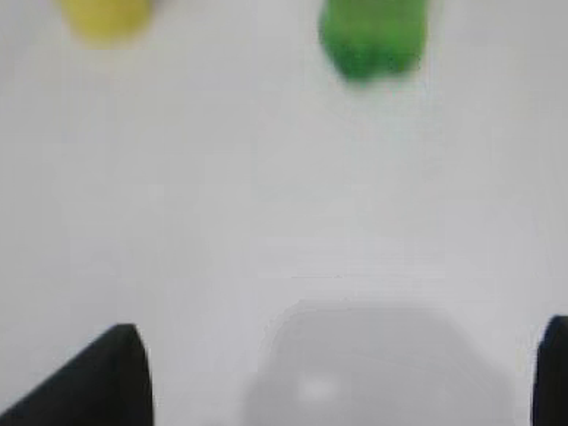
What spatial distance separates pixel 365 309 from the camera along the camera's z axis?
27.7cm

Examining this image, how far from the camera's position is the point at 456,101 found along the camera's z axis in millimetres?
316

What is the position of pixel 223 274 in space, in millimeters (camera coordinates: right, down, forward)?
(-24, 25, 290)

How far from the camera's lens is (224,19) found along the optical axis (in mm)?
349

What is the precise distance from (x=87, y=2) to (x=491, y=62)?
0.593 ft

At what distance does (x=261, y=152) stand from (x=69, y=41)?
0.370 feet

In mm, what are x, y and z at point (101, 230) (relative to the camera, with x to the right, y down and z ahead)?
(-74, 7, 304)

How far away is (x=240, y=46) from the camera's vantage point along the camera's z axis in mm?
341

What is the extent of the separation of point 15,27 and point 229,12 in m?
0.10

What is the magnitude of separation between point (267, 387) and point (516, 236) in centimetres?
11.5

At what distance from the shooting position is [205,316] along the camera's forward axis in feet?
0.93

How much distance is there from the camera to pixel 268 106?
32.4 centimetres

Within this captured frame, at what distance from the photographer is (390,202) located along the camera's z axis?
0.972 ft

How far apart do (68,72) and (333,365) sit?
0.606 feet

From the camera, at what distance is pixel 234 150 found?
1.031ft

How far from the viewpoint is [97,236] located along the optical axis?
0.30 meters

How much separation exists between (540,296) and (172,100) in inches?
7.13

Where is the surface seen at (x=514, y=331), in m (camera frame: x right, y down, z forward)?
(0.088, 0.045, 0.266)
